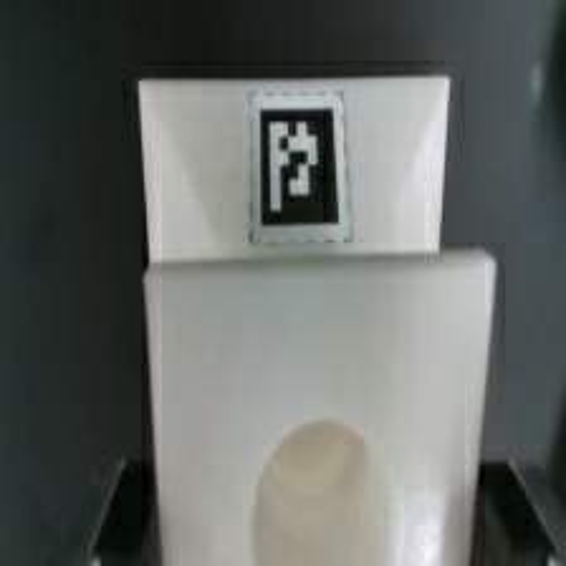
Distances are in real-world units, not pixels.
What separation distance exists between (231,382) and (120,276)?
2.18 inches

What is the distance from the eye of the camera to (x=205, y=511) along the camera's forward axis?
0.094 metres

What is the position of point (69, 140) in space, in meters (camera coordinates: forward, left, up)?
(0.118, 0.064, 0.023)

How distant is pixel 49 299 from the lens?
12.6cm

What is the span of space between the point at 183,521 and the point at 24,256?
0.240ft

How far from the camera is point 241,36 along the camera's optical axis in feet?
0.380

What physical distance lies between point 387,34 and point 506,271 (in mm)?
60

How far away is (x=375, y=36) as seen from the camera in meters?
0.118

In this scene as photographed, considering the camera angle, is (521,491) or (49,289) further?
(49,289)

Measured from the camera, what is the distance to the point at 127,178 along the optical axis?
12.1 centimetres

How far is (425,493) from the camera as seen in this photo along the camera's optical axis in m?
0.097

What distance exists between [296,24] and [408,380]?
6.5 cm

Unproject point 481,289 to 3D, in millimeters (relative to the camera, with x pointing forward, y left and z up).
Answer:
(90, -44, -1)

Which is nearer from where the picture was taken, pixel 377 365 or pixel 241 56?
pixel 377 365

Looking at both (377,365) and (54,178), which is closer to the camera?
(377,365)

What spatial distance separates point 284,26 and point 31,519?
0.127 metres

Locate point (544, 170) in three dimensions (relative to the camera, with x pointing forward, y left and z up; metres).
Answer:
(0.127, -0.082, 0.019)

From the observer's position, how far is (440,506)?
98mm

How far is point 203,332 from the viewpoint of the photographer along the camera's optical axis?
0.088 metres

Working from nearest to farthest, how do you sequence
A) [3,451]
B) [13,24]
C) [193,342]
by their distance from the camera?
[193,342] < [13,24] < [3,451]

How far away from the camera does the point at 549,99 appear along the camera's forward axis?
0.123m

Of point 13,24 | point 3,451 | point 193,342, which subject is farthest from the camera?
point 3,451
